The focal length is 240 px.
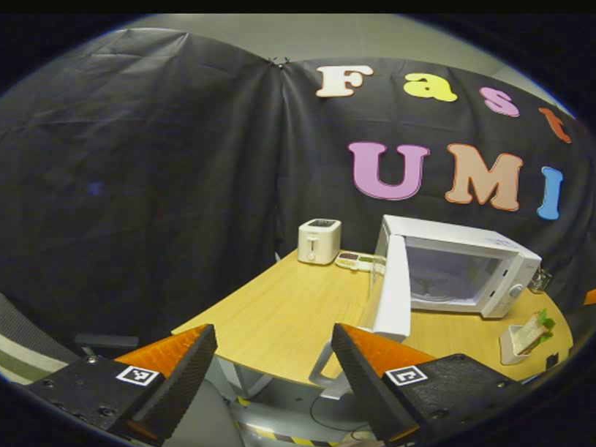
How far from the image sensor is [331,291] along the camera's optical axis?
65.6cm

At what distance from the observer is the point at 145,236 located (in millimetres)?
606

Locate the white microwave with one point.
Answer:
[464, 271]

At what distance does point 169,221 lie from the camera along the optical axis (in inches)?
26.55

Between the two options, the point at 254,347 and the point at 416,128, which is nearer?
the point at 254,347

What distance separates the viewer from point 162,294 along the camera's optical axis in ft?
2.20

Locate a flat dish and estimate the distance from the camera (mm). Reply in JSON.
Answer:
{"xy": [358, 260], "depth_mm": 868}

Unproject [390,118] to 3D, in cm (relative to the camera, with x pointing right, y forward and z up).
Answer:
(39.5, 83.7, 50.4)

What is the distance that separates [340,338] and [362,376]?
45 millimetres

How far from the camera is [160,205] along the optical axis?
2.101 feet

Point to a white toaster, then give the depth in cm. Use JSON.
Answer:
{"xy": [317, 240], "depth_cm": 79.8}

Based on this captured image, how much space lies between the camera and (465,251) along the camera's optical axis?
449mm

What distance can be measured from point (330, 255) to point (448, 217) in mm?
529

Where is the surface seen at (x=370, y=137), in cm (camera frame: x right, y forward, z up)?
(30.7, 88.5, 40.6)

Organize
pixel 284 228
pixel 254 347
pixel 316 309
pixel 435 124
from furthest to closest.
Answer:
pixel 284 228 > pixel 435 124 > pixel 316 309 > pixel 254 347

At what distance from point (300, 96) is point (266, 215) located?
67.5cm

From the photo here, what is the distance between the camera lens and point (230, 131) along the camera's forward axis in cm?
81.8

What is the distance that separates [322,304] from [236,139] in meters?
0.73

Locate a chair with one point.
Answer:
(6,336)

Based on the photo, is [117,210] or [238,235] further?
[238,235]

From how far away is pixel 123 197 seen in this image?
0.53m
